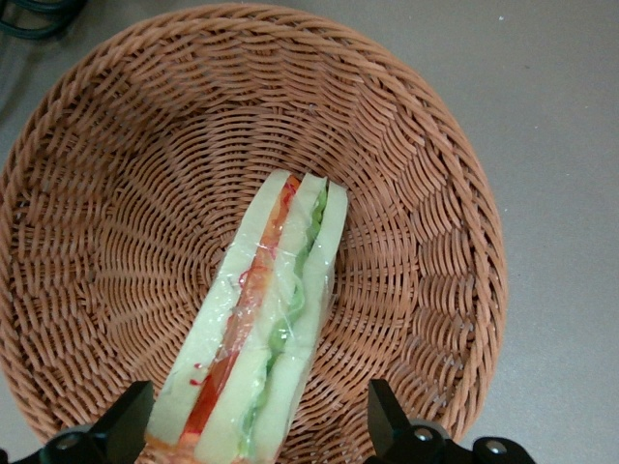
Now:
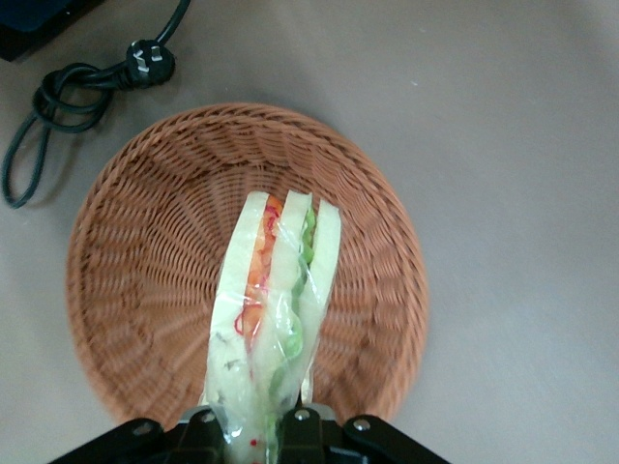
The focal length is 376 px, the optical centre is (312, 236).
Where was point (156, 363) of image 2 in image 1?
[109, 358]
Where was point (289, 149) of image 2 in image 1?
[323, 82]
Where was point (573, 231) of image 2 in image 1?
out of view
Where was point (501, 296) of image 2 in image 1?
[584, 315]
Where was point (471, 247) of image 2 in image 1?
[550, 246]
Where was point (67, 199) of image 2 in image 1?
[14, 131]
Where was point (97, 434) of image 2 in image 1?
[23, 442]
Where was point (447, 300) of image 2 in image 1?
[509, 313]
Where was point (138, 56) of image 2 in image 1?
out of view
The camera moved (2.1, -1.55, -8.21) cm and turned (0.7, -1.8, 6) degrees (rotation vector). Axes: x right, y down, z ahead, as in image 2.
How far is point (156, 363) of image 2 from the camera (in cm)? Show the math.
Match in image 1: (109, 358)
Lens distortion: small
Without the rotation = (109, 358) rotated by (-0.7, 1.8, -6) degrees = (137, 381)
Parallax in x = 137 - 156 = -19 px
Pixels from centre = 137 - 312 = -175 px
Depth = (focal length * move right - pixels from centre * move ahead) / parallax = (376 * 2.1 - (-175) * (-8.21)) / (-19) = (789.6 - 1436.75) / (-19) = -647.15 / (-19) = 34.1 cm
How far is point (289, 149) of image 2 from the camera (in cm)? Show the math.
Match in image 1: (323, 82)
Lens distortion: small
Without the rotation = (323, 82) rotated by (-0.7, 1.8, -6) degrees = (319, 86)
Parallax in y = 86 - 149 = -63 px
Pixels from centre = 86 - 236 = -150 px
Depth = (focal length * move down - pixels from centre * move ahead) / parallax = (376 * (-1.55) - (-150) * (-8.21)) / (-63) = (-582.8 - 1231.5) / (-63) = -1814.3 / (-63) = 28.8 cm
